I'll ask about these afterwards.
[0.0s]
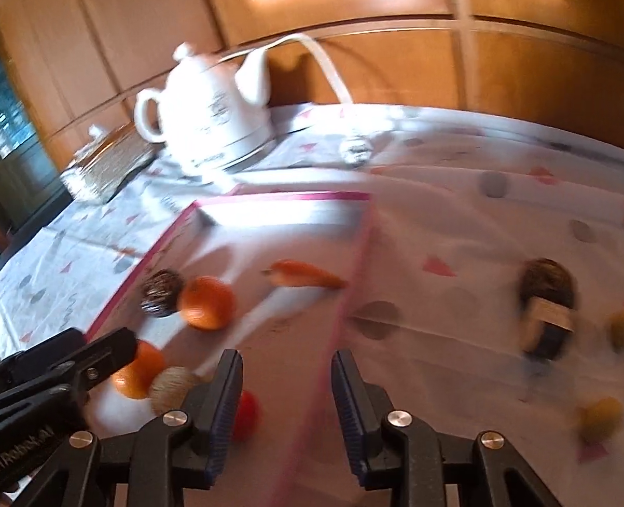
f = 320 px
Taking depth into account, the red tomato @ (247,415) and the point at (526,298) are 18.9 centimetres apart.
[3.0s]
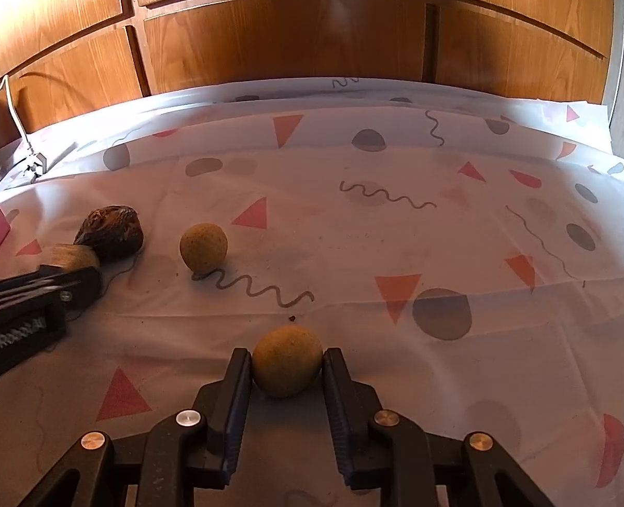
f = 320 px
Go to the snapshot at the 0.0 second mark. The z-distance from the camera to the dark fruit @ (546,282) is 17.0 centimetres.
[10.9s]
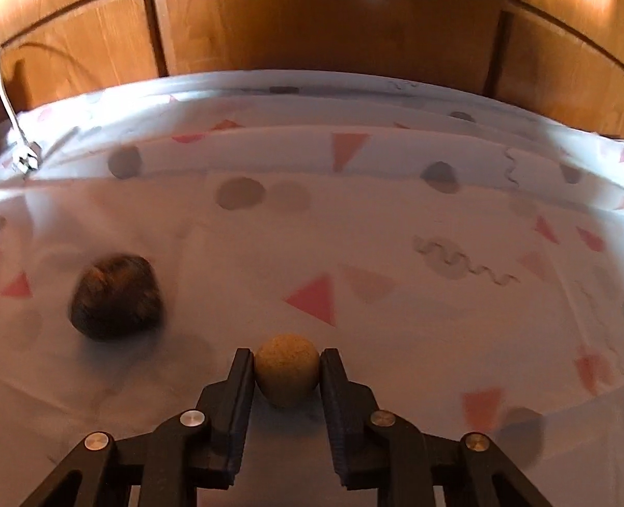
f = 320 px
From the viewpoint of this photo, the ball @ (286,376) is 10.5 centimetres away.
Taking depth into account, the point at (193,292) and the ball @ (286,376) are 6.9 centimetres apart.
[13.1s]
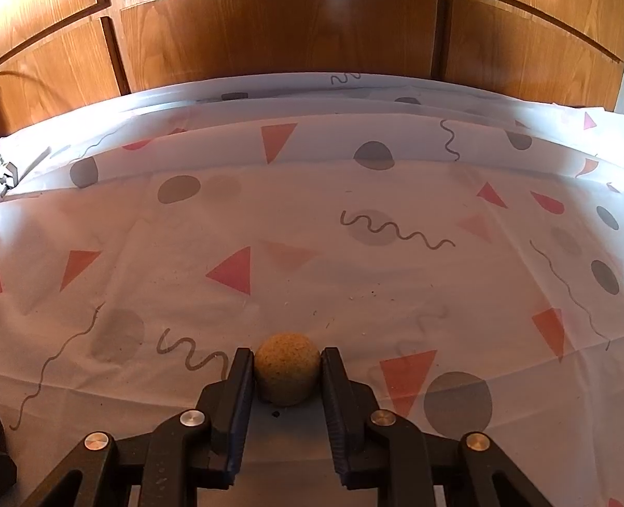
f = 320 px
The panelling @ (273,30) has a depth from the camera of 29.1 centimetres.
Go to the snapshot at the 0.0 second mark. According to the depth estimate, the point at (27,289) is 36.0 centimetres from the camera.
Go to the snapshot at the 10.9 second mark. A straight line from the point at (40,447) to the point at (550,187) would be 37.7 centimetres long.
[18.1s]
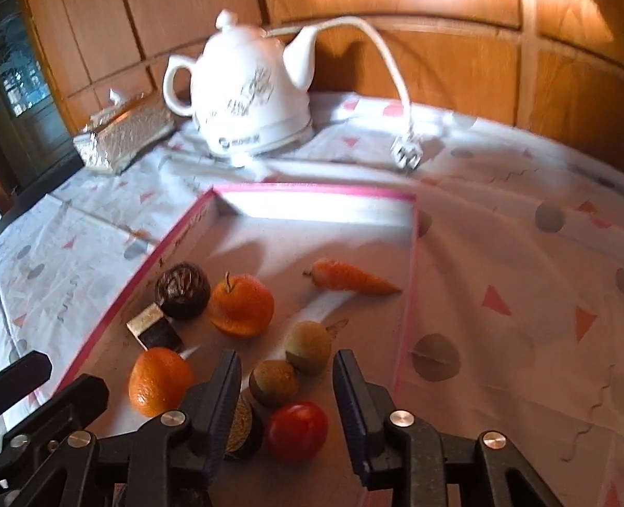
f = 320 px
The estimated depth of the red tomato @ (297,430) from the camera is 12.8 centimetres.
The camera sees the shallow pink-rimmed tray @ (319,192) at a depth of 25.8 centimetres.
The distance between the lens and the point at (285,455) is 12.2 centimetres.
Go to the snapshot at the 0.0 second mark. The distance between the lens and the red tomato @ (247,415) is 15.0 centimetres.
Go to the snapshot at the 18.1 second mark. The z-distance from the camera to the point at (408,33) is 33.5 centimetres.
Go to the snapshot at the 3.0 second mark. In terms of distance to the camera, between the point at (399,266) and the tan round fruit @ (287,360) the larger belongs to the point at (399,266).
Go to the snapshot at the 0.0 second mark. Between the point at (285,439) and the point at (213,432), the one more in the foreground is the point at (213,432).
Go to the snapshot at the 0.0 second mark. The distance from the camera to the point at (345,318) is 19.9 centimetres.
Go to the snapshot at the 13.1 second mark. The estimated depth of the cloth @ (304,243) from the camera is 17.1 centimetres.
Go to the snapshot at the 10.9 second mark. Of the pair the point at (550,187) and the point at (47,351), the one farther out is the point at (550,187).
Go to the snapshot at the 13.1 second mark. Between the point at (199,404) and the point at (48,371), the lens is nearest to the point at (199,404).
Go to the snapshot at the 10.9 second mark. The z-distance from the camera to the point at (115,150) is 20.2 centimetres.
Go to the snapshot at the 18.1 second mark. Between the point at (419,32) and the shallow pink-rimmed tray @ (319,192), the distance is 28.5 centimetres.
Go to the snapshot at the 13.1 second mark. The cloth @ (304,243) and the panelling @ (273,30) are 27.4 centimetres apart.
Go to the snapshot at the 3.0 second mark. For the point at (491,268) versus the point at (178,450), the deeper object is the point at (491,268).
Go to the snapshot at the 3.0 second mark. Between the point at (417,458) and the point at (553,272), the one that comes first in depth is the point at (417,458).
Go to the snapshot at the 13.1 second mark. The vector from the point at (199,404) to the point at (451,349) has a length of 10.4 centimetres.
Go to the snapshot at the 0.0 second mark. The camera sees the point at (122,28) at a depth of 48.9 centimetres.
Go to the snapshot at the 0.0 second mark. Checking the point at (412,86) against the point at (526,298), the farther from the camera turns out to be the point at (412,86).
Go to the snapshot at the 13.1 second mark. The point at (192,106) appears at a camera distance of 30.3 centimetres.
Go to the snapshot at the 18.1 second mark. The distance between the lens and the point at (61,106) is 99.6 centimetres.
